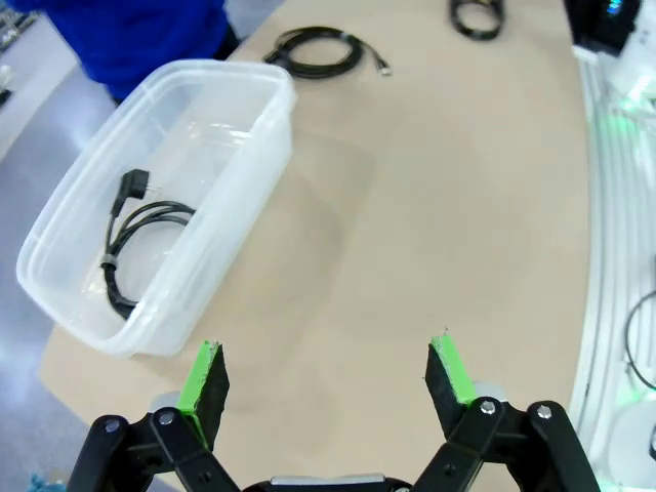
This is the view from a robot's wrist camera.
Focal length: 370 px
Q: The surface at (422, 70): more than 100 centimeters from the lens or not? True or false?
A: false
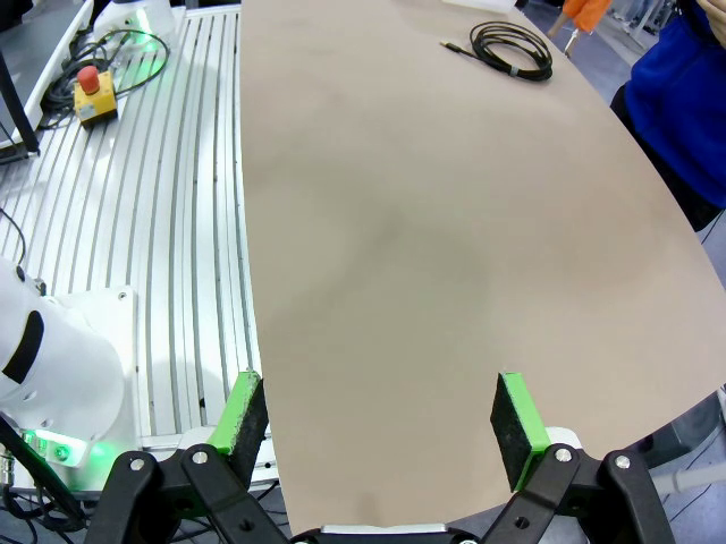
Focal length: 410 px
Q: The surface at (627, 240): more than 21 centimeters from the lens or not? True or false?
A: true
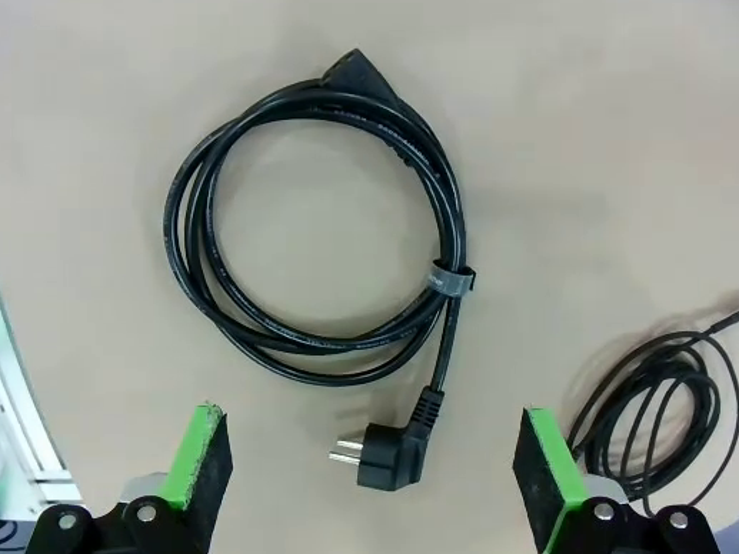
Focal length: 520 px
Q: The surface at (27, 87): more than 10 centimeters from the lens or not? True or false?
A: true
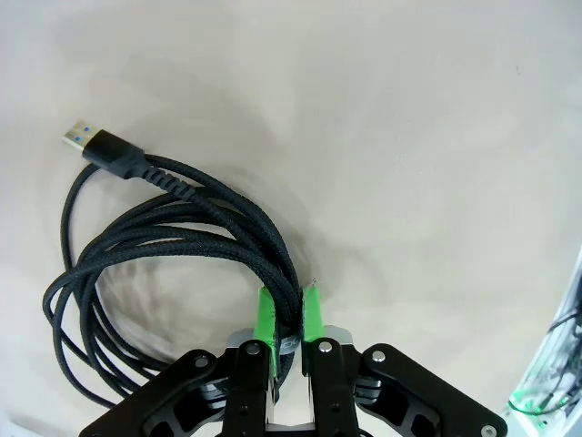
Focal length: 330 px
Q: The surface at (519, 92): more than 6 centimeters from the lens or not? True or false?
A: true
